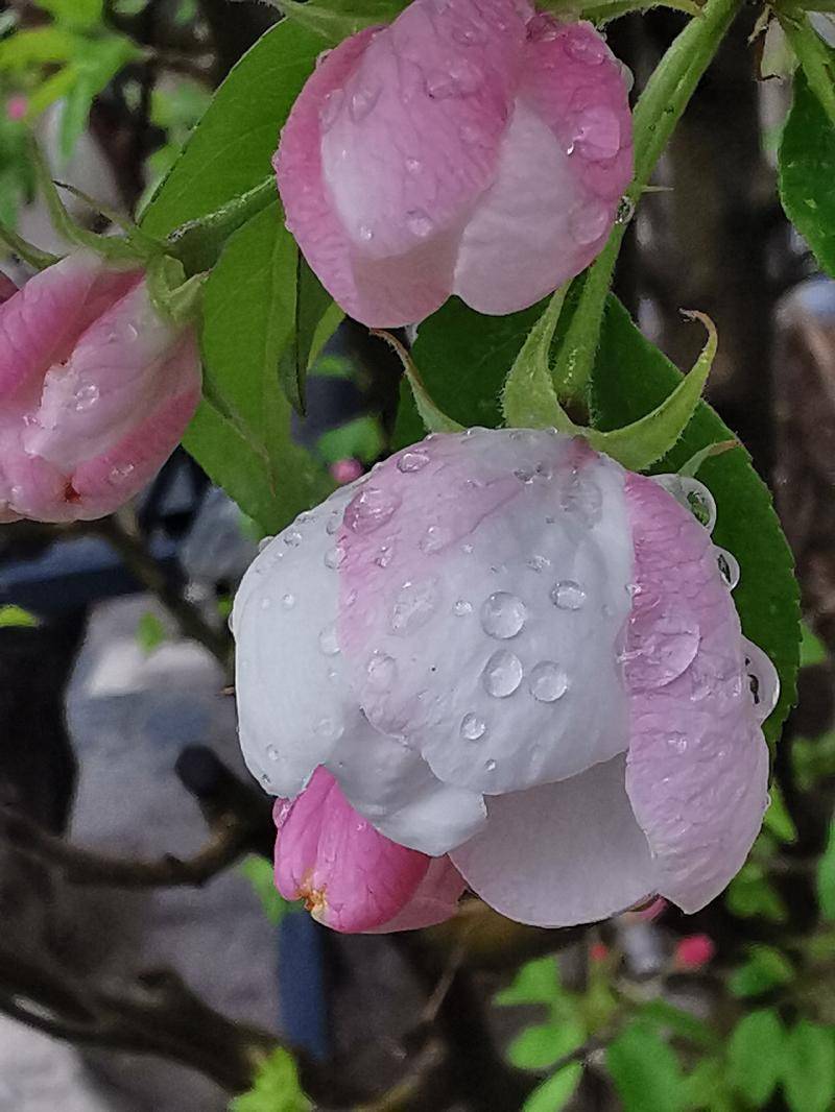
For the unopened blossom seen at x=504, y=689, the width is 27mm.
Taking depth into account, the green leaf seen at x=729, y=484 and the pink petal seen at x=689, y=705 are 29mm apart.
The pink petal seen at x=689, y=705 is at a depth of 109mm.
